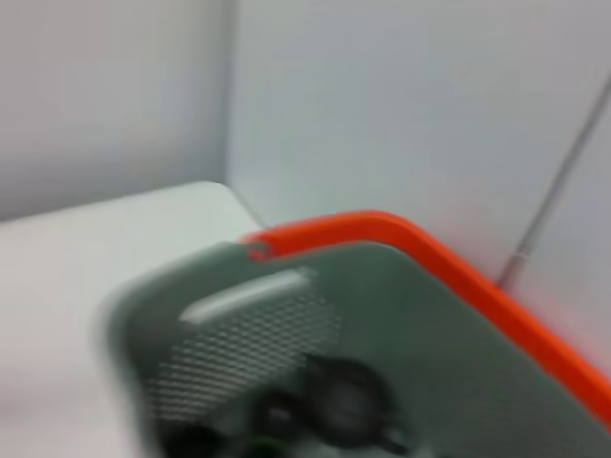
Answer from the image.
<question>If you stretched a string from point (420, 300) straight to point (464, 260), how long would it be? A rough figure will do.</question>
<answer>Somewhere around 6cm.</answer>
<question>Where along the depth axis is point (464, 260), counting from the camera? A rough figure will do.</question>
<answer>Roughly 49cm from the viewpoint.</answer>
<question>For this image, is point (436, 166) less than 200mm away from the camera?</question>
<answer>no</answer>
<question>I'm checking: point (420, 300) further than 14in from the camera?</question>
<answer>yes</answer>
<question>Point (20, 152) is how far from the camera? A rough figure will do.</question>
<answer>67cm or so.</answer>
